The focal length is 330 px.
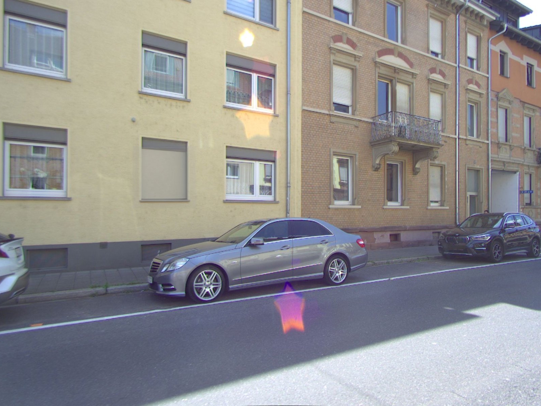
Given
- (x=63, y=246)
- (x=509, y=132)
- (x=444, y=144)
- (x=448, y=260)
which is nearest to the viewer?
(x=63, y=246)

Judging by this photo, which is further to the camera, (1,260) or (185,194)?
(185,194)

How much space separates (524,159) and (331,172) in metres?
12.7

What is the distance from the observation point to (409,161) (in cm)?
1411

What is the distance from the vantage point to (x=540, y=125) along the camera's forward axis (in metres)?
20.0

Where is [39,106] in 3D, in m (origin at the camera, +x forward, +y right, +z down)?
(8.07, -5.40, -2.16)

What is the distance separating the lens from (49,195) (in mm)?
8111

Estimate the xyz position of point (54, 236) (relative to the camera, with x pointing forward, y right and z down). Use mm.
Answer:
(8182, -5125, 766)

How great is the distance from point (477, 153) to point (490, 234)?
7.80 meters

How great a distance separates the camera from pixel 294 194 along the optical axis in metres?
11.4

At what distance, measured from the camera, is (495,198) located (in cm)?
1909

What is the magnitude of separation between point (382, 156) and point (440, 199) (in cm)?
427

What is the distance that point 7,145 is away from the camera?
8086 millimetres

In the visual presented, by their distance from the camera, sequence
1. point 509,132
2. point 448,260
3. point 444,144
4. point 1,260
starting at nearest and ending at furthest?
point 1,260 < point 448,260 < point 444,144 < point 509,132

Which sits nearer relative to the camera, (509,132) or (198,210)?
(198,210)

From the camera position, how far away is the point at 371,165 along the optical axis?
12988 millimetres

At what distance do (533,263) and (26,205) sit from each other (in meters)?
13.4

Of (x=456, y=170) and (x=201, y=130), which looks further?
(x=456, y=170)

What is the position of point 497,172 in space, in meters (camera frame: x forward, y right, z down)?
(19.04, 13.38, -1.74)

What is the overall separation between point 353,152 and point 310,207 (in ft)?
9.22

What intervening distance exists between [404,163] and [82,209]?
467 inches

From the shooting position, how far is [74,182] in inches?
330

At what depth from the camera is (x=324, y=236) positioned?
709cm
